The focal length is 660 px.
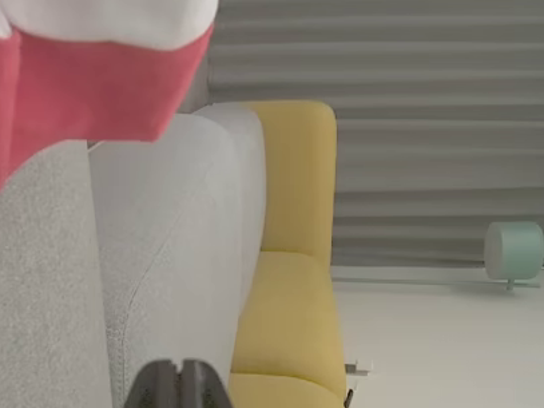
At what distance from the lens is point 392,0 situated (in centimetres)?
361.8

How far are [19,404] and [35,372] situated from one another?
0.069 ft

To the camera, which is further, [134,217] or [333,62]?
[333,62]

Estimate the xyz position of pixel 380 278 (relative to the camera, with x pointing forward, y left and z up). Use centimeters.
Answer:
(365.3, -58.1, -41.3)

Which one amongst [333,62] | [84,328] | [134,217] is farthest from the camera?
[333,62]

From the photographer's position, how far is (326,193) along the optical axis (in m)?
2.998

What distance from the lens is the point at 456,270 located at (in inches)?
151.09

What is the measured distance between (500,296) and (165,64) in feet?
11.529

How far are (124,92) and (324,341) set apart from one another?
1.920 metres

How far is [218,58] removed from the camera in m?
3.562

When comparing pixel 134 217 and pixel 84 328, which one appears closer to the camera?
pixel 84 328

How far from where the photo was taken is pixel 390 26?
11.954ft

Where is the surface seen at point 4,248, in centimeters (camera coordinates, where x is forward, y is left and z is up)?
(23.9, 10.1, -1.6)

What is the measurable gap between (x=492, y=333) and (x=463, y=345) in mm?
207

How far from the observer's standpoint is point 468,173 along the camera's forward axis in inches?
149.32

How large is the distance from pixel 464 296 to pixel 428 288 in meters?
0.191

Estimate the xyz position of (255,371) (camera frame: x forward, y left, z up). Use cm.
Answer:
(178.9, 4.1, -46.2)

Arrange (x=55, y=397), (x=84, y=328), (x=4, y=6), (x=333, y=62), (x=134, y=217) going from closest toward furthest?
(x=4, y=6), (x=55, y=397), (x=84, y=328), (x=134, y=217), (x=333, y=62)

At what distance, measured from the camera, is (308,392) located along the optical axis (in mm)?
1670

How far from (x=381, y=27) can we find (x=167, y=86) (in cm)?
362.7

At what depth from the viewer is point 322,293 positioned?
2.461 metres

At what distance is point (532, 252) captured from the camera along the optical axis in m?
3.309
